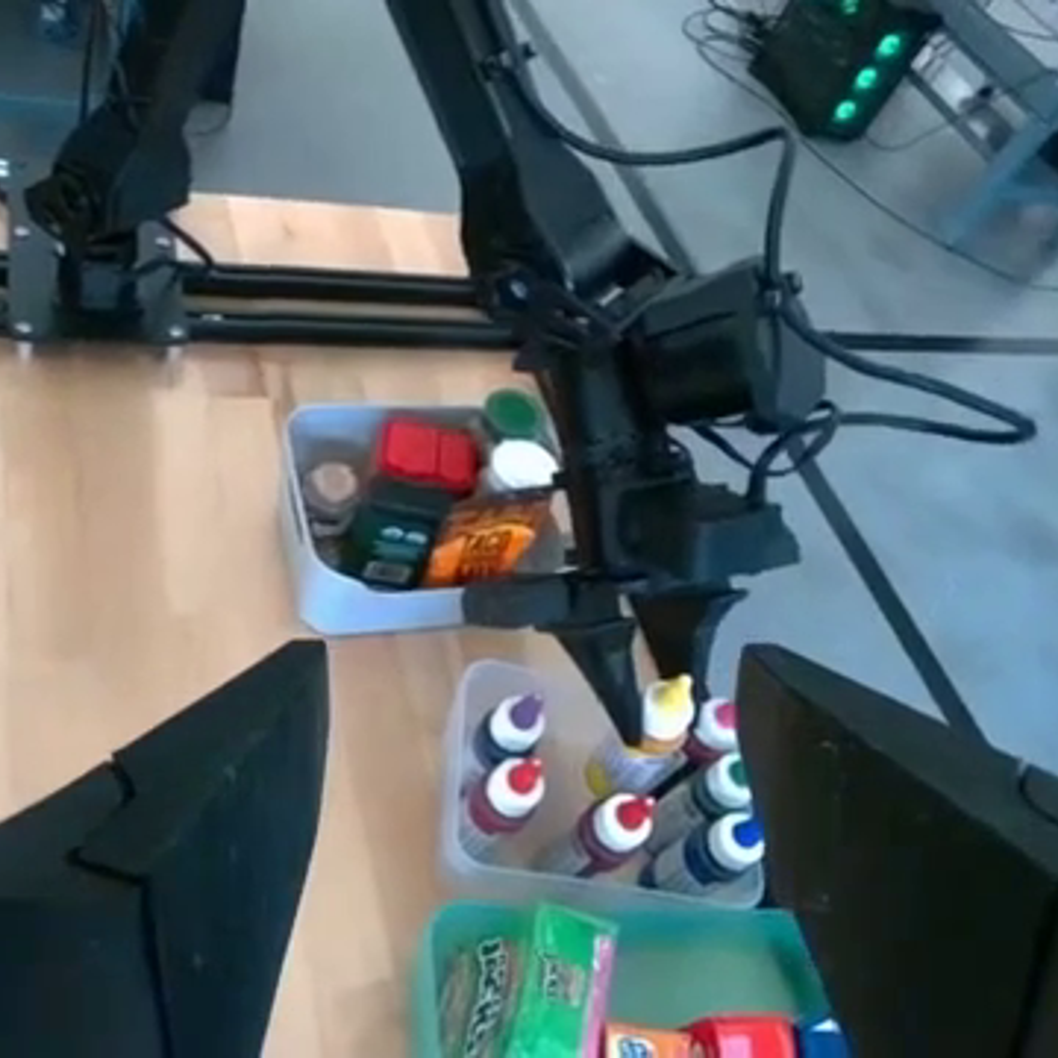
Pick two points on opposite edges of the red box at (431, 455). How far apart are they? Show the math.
True size ≈ 6.8 cm
Edge pixels: (380, 445), (478, 466)
Size in pixels = √((478 - 380)² + (466 - 445)²) = 100 px
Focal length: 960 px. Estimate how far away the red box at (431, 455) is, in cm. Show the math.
Distance = focal length × true size / size in pixels = 960 × 6.8 / 100 = 65.3 cm
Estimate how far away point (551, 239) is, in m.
0.447
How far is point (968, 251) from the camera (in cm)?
319.8
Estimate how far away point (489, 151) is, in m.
0.448
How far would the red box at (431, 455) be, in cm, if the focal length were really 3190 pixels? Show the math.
Distance = focal length × true size / size in pixels = 3190 × 6.8 / 100 = 216.9 cm
